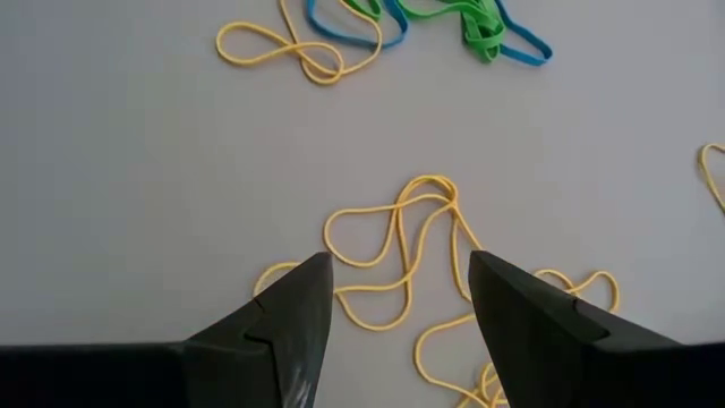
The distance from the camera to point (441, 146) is 23 cm.
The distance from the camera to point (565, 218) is 25 cm.
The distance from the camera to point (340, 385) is 18 cm.
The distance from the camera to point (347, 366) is 19 cm.
